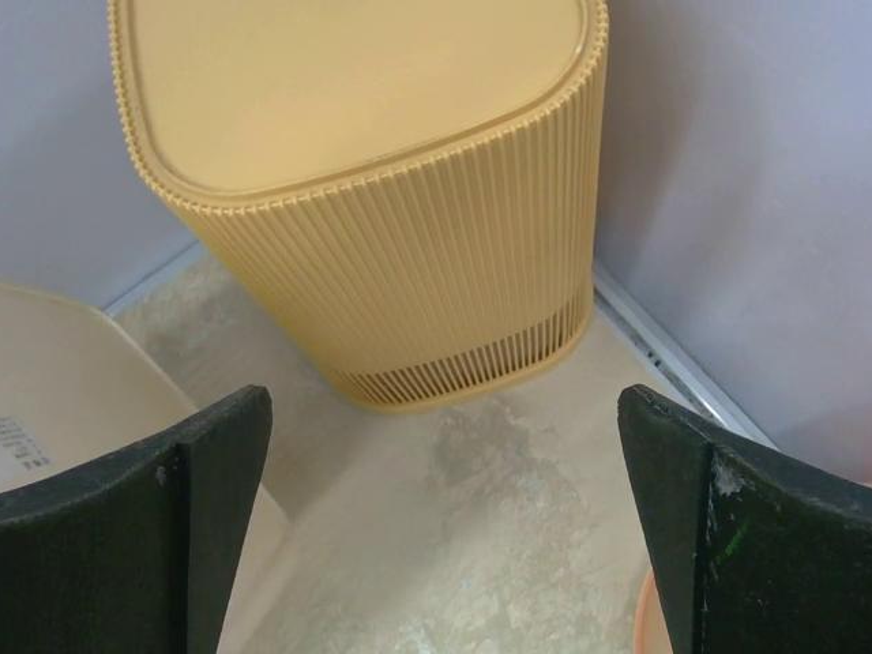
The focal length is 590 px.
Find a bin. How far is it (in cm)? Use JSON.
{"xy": [408, 205], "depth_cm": 23.9}
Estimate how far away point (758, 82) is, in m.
0.29
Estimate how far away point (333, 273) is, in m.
0.28
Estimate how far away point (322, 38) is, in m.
0.23
